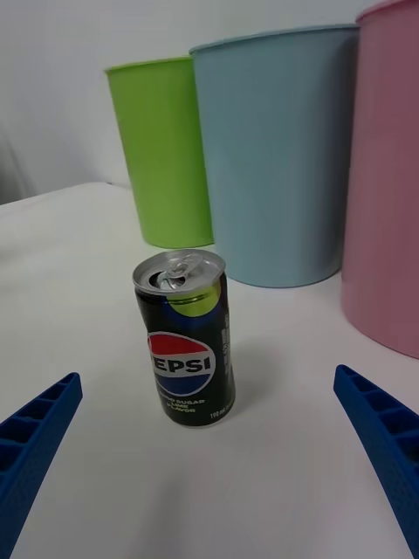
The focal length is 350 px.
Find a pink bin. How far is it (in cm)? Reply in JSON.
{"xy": [380, 274], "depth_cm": 25.0}
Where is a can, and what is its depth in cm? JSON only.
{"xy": [183, 309], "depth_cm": 17.4}
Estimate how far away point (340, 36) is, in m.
0.250
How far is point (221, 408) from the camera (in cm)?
21.7
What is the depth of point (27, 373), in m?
0.282
